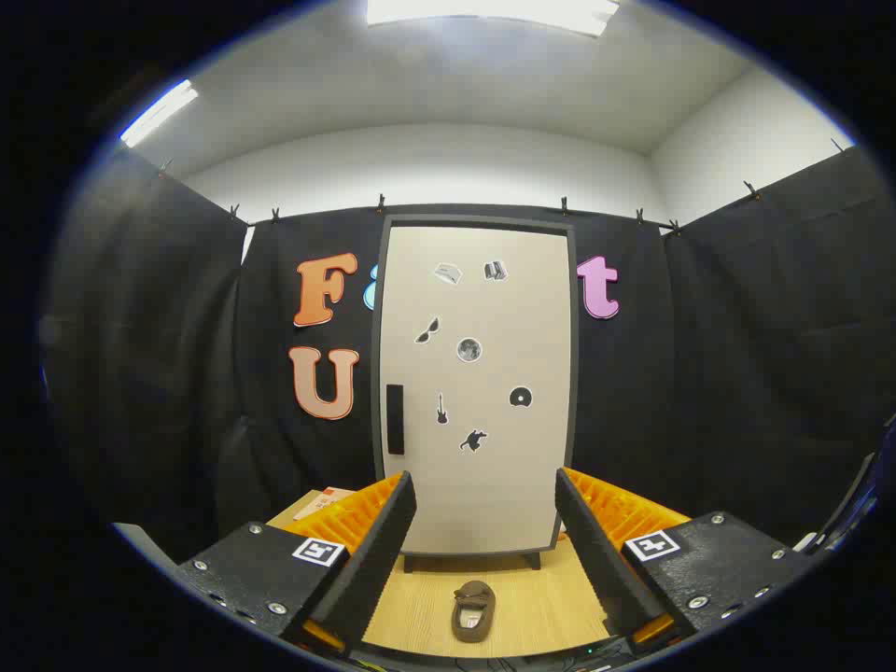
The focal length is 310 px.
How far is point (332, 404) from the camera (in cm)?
104.9
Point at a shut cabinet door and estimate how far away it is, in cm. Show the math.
Pixel: (477, 373)
Edge pixels: (402, 390), (571, 390)
Apparent size = 571 − 402 = 169 px
Actual size ≈ 31.1 cm
Distance from the camera = focal length × actual size / apparent size = 310 × 31.1 / 169 = 57.0 cm
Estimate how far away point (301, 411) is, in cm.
105.6
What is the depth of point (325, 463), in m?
1.044
